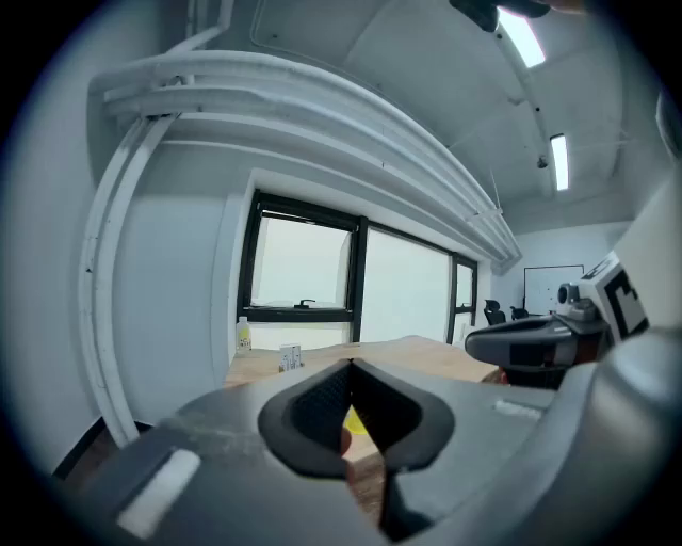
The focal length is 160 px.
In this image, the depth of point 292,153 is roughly 86 cm.
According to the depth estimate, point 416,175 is 100 cm from the camera.
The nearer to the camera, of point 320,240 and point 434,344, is point 434,344.
